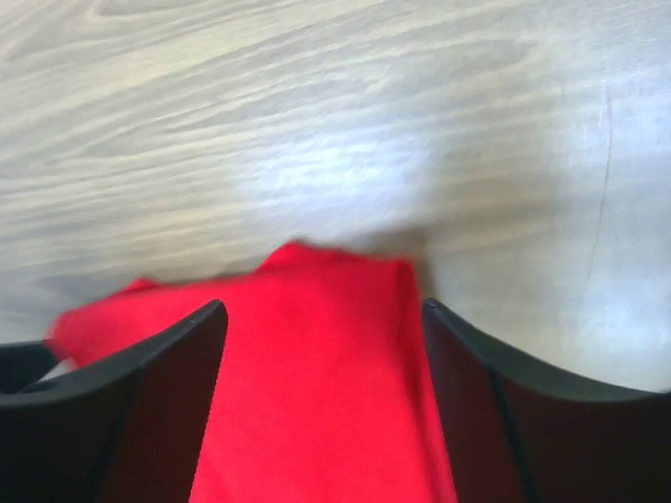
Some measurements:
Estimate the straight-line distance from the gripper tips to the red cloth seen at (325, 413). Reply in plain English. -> Roughly 109 millimeters.
